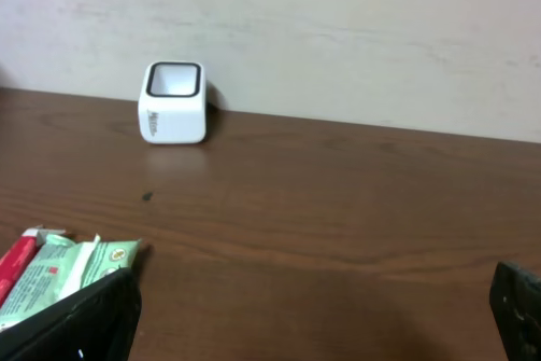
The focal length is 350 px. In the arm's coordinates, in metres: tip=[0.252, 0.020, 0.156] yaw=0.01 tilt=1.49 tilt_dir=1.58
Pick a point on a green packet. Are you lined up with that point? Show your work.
Green packet: at (69, 263)
Where the gripper would land if it went straight down: below the picture
Offset right in the picture ≈ -0.179 m
Offset up in the picture ≈ 0.131 m
Picture right, in the arm's axes = (cos(yaw), sin(yaw)) = (cos(0.01), sin(0.01)) = (1.000, 0.010)
Picture up, in the arm's axes = (-sin(yaw), cos(yaw)) = (-0.010, 1.000)
Move = offset right * picture right + offset up * picture up = -0.179 * (1.000, 0.010) + 0.131 * (-0.010, 1.000) = (-0.180, 0.129) m
Goal = tip + move = (0.252, 0.020) + (-0.180, 0.129) = (0.072, 0.149) m
Distance to move = sqrt((-0.180)^2 + 0.129^2) = 0.221 m
Lined up (within 0.02 m)? 0.221 >= 0.02, so no
